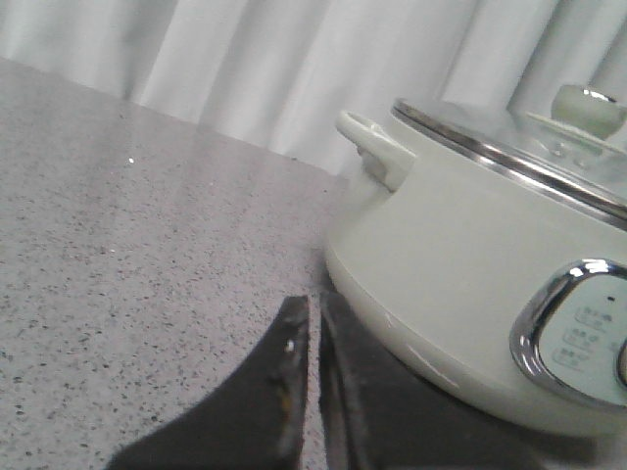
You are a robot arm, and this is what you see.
Input: Which is nearer in depth, the spot at 316,449 or the knob at 585,106? Format: JSON
Output: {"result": "spot at 316,449"}
Input: camera distance: the pot at 471,293 less than the table at 127,255? Format: JSON
Output: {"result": true}
Input: Between the knob at 585,106 and the pot at 471,293, what's the distance in cm? Format: JSON
Output: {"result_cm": 15.2}
Input: Checking: how far is the spot at 151,30 from my camera right now in cm? Format: JSON
Output: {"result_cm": 61.0}
